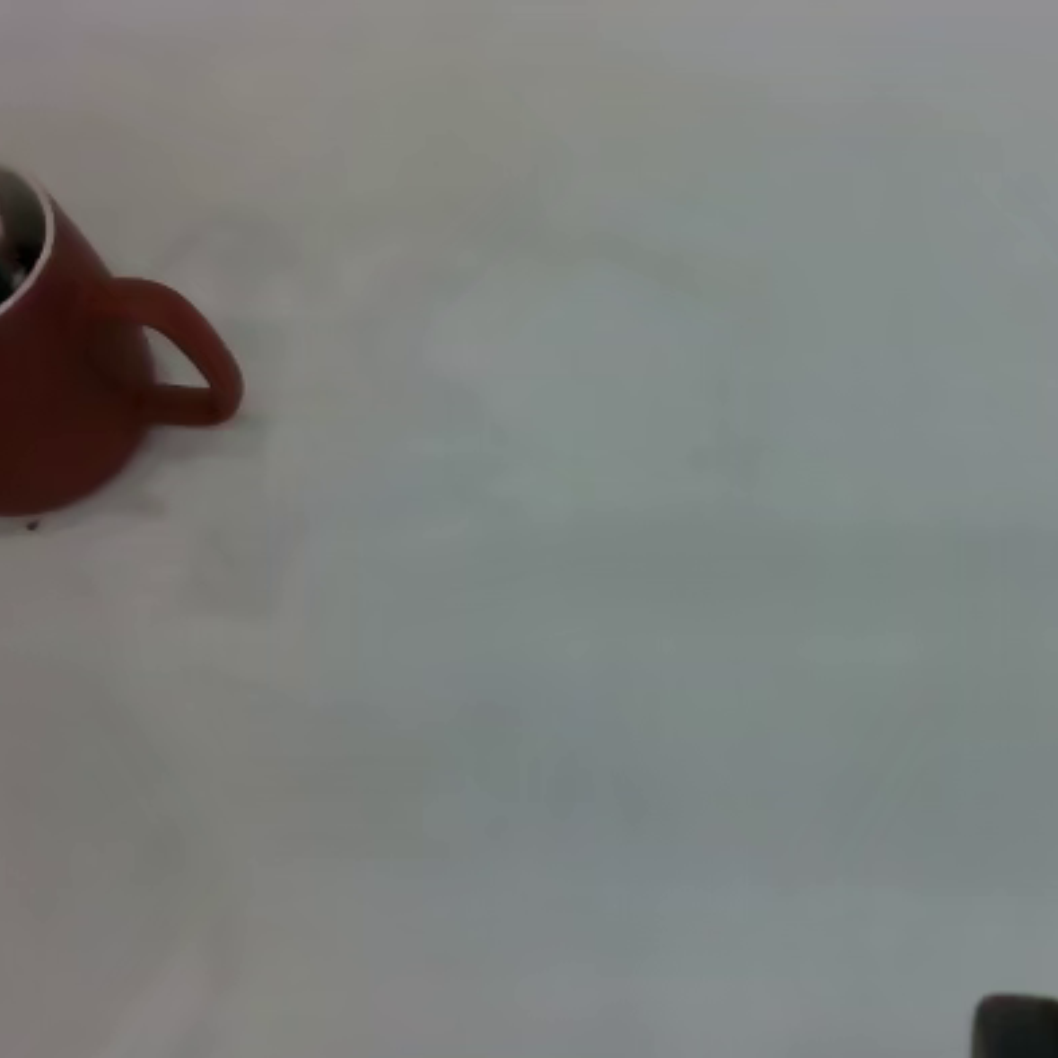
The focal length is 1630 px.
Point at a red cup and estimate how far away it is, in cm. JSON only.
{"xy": [14, 405], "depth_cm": 51.8}
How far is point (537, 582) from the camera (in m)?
0.553
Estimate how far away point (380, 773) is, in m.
0.517
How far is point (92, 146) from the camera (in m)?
0.648
